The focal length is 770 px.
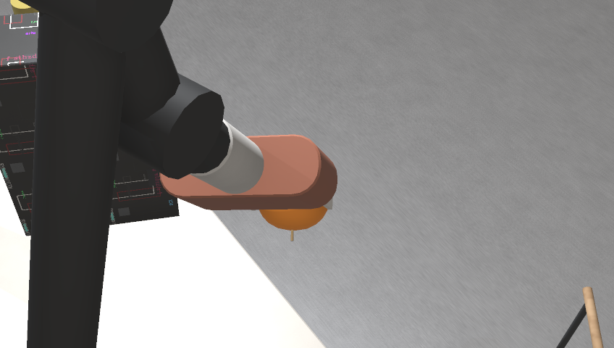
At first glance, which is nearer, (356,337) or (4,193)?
(4,193)

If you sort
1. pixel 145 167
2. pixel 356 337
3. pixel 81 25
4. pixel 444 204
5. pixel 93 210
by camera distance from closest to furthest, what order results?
pixel 81 25 < pixel 93 210 < pixel 145 167 < pixel 356 337 < pixel 444 204

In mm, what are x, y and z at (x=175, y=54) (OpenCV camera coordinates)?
(-343, -311, 2020)

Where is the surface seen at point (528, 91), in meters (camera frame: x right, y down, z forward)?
(0.574, -0.212, 2.000)

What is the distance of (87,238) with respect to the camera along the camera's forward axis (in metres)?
0.405

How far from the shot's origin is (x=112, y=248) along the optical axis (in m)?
0.788

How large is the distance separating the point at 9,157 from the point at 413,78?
4.710 ft

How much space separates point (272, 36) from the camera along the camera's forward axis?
6.846ft

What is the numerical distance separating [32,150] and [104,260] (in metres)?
0.309

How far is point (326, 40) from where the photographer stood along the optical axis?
6.847 feet

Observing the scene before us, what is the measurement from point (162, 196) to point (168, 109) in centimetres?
40.2

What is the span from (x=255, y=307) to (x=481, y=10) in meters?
1.665

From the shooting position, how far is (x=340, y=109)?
192.4cm

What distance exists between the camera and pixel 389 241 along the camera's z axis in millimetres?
1672

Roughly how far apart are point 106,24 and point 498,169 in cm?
159.4

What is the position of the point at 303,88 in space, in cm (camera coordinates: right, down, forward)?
(-0.8, -21.8, 196.5)

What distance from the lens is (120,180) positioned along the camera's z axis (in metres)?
0.755

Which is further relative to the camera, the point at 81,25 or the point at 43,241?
the point at 43,241

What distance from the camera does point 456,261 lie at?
164.9 cm

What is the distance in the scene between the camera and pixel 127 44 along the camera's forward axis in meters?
0.340

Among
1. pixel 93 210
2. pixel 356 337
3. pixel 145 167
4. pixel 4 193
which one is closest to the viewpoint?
pixel 93 210

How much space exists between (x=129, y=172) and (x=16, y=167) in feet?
0.337
